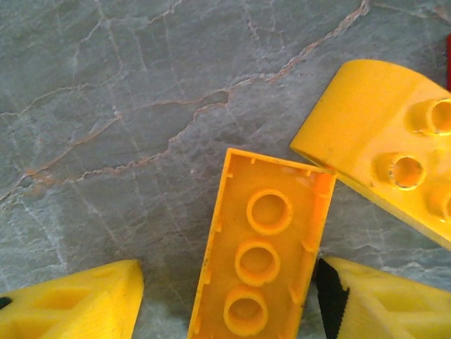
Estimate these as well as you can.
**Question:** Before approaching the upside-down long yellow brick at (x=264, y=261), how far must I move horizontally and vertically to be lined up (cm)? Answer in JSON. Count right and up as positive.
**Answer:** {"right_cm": 1.2, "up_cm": 1.1}

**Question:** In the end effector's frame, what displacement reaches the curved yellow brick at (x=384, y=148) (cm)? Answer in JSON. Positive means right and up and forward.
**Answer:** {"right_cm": 4.1, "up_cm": 4.6, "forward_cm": -0.2}

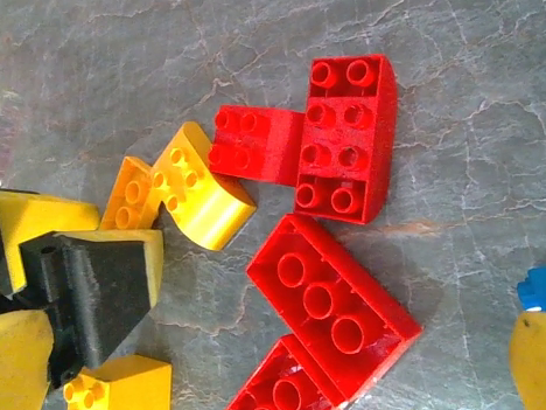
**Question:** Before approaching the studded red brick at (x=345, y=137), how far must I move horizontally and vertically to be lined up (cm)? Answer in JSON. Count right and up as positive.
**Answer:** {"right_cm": 2.5, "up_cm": 0.5}

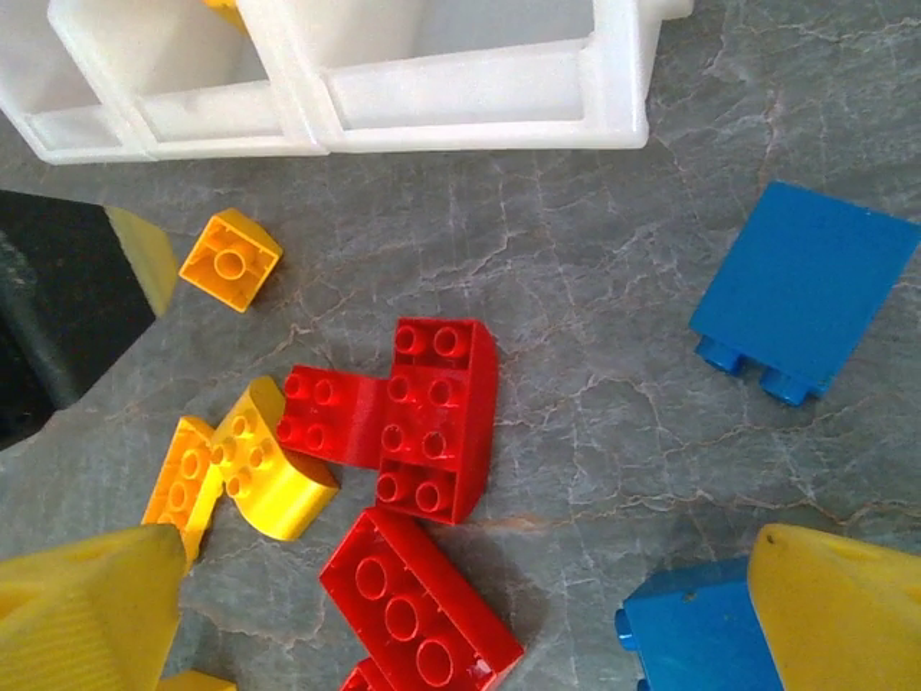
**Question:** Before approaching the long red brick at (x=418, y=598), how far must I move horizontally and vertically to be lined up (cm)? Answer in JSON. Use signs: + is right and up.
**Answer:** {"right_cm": -1.5, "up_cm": -7.4}

